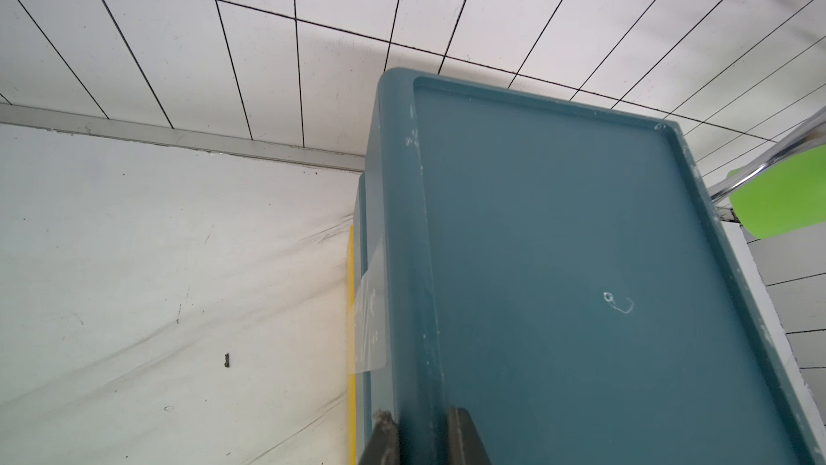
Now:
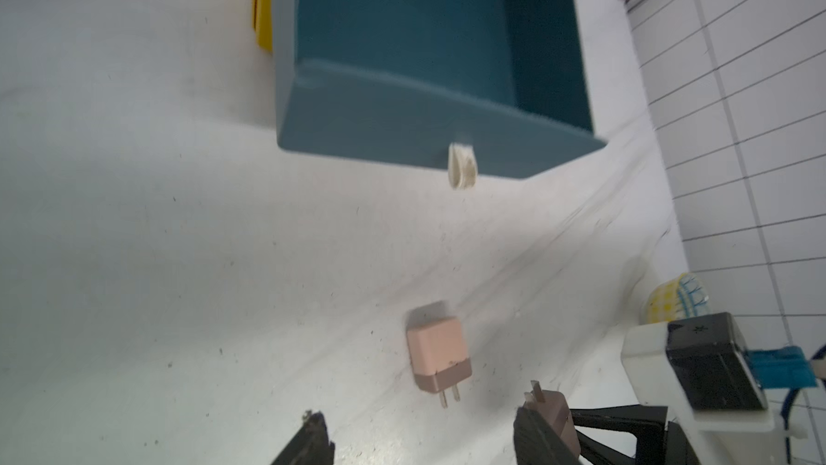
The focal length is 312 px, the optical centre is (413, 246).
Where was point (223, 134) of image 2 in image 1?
out of view
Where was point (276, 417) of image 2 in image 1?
out of view
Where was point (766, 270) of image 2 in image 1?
out of view
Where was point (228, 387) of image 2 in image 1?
out of view
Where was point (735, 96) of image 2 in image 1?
out of view
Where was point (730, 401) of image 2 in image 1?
moved
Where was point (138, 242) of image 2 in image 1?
out of view
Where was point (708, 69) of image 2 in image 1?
out of view
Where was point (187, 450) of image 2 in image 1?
out of view
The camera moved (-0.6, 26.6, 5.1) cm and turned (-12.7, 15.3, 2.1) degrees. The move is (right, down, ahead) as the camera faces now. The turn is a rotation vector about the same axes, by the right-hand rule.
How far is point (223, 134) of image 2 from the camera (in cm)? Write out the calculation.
Match in image 1: out of view, so can't triangulate
Estimated depth ≈ 20.6 cm
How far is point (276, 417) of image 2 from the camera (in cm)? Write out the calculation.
Match in image 1: out of view, so can't triangulate
Estimated depth ≈ 19.6 cm
